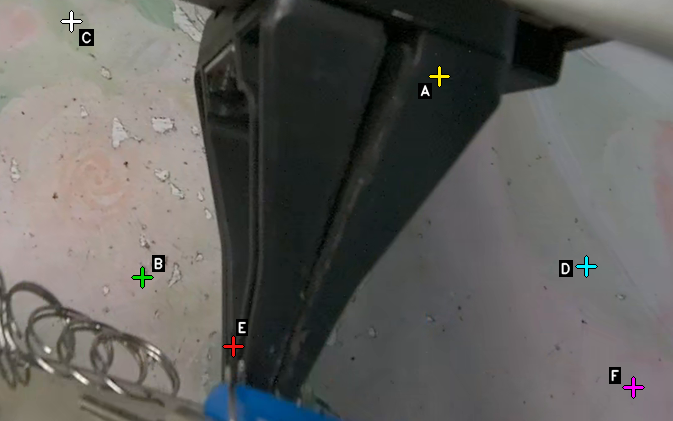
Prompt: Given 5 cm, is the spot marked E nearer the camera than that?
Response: no

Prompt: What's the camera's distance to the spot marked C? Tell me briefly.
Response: Its depth is about 29.1 cm.

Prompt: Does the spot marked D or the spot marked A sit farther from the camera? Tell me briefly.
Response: The spot marked D is the farther one.

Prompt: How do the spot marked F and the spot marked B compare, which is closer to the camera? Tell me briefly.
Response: The spot marked B is in front.

